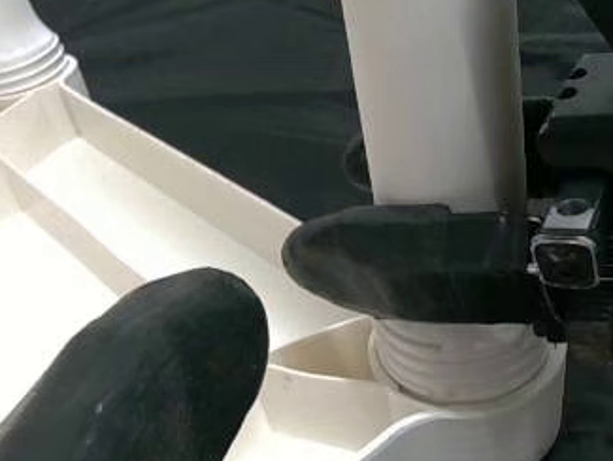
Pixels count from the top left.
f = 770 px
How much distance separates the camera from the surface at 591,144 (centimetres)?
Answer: Seen from the camera, the surface at 591,144 lies at a depth of 14.2 centimetres.
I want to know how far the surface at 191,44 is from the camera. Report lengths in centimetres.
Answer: From the lens, the surface at 191,44 is about 50.7 centimetres away.
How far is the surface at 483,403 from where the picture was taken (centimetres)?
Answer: The distance from the camera to the surface at 483,403 is 19.7 centimetres.
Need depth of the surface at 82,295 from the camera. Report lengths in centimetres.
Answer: The distance from the camera to the surface at 82,295 is 31.1 centimetres.
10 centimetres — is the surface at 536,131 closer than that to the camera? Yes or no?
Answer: No
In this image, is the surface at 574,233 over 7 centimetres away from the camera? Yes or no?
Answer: Yes
